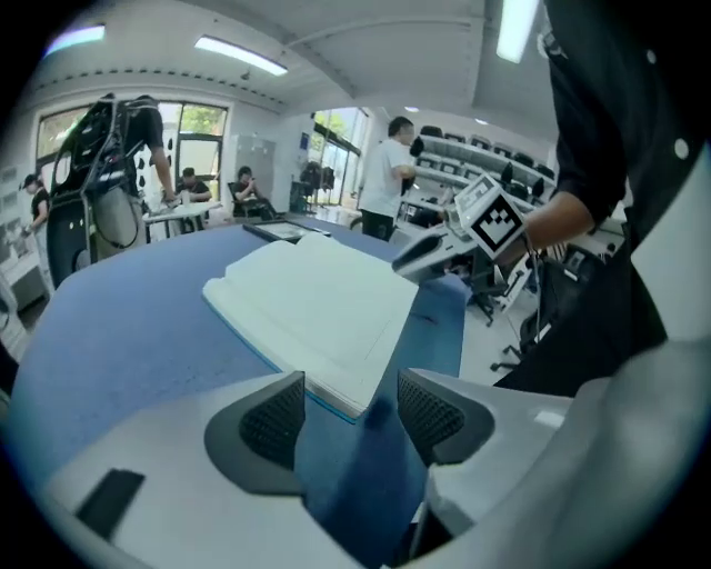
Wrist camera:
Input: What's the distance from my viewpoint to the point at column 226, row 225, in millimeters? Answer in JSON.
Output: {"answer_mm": 2837}
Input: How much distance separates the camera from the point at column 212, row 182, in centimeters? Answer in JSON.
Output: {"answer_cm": 263.6}
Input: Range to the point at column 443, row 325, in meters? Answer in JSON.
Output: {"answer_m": 0.227}
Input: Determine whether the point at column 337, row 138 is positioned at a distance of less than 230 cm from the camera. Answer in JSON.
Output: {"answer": false}
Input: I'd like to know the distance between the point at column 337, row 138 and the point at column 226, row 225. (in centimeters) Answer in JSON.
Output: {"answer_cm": 483.2}
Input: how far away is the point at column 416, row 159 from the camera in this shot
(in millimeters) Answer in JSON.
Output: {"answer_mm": 1914}
